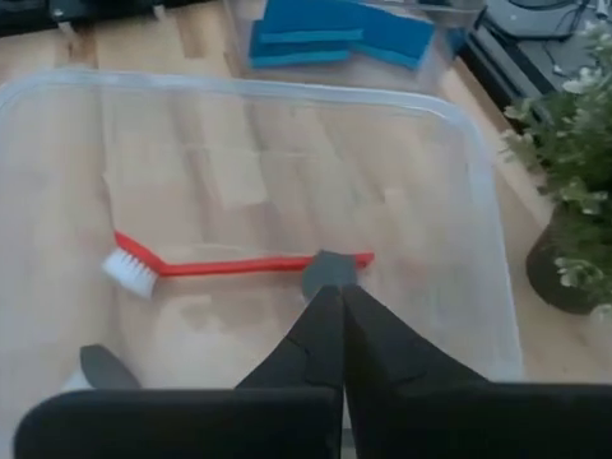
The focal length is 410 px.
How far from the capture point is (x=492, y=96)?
425 millimetres

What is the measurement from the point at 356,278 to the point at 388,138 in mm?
168

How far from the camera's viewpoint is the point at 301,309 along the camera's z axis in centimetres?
31.0

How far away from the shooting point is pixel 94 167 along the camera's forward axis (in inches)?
14.73

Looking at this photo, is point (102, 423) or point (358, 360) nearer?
point (102, 423)

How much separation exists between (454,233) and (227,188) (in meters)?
0.199

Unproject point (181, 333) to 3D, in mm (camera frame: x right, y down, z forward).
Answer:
(-91, 76, 299)

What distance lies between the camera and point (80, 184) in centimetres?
36.5

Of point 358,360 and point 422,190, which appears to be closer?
point 358,360

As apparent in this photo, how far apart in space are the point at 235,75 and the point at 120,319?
274 mm

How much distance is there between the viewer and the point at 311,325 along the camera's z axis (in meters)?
0.078

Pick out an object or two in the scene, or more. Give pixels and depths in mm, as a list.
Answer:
- red brush (231, 267): 310 mm

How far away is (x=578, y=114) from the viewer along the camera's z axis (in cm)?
20.0

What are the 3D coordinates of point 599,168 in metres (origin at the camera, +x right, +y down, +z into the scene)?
(0.141, -0.029, 0.198)

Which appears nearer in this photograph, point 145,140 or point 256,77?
point 145,140

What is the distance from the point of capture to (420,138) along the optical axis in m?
0.401

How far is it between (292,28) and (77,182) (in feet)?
0.863

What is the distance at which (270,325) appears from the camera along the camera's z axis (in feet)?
0.994
